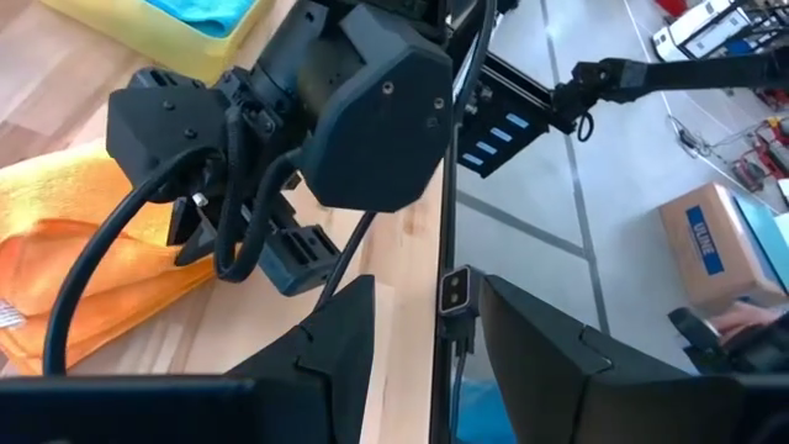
**How much do the fingers need to go left or right to get in line with the towel located at (64, 189)?**
left: 249 mm

**How far must the end effector move forward until its tips are level with the towel located at (64, 189)?**
177 mm

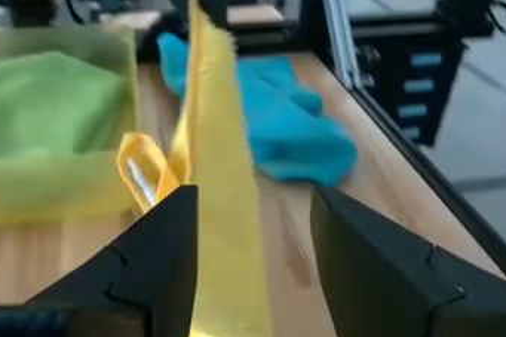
**How much do the fingers need to go left or right to get in line with the green cloth located at (42, 106)?**
left: 182 mm

**How far must the end effector move forward until its tips are level with the green cloth located at (42, 106)?**
346 mm

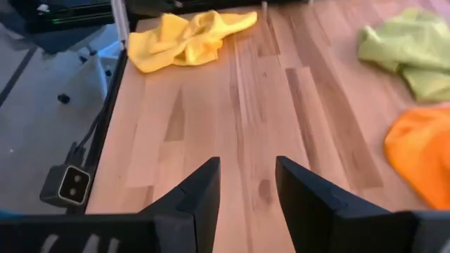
**How much do the fingers need to go left or right to get in line with the green cloth located at (406, 46)?**
right: 282 mm

**How far must the end effector move forward until its tips are level with the orange towel located at (418, 138)?**
183 mm

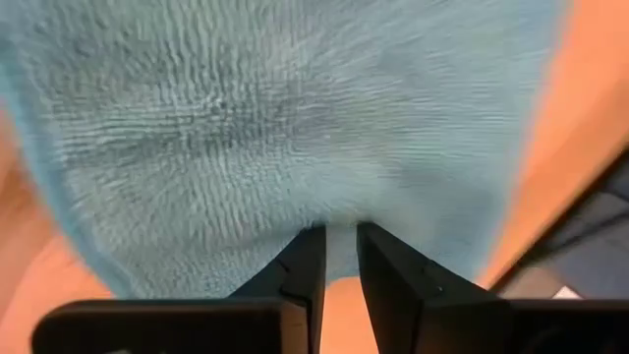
**How much do the fingers need to go left or right to get in line with the towel located at (234, 122)?**
left: 32 mm

